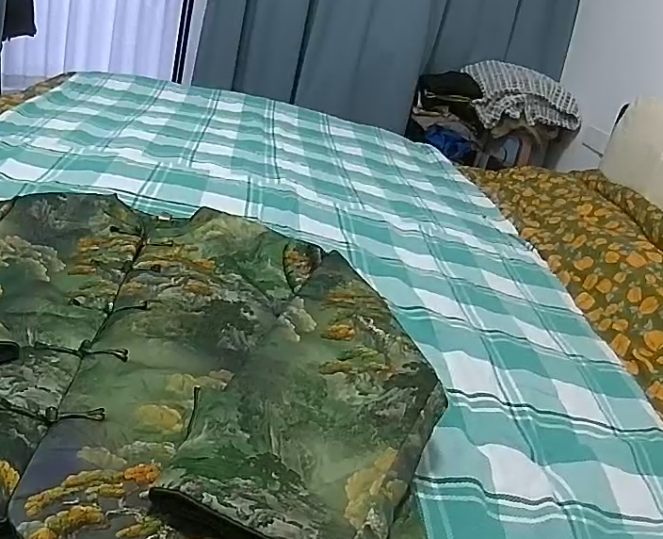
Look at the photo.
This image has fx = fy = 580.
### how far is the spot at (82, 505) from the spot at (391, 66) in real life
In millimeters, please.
About 2542 millimeters, straight-line.

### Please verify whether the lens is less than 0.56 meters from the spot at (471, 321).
No

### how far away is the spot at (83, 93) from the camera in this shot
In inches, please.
Close to 59.4 inches.

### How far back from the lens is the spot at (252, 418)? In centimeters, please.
It's about 41.1 centimeters away.

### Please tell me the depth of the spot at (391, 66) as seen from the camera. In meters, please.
About 2.558 meters from the camera.

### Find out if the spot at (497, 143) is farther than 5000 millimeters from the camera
No

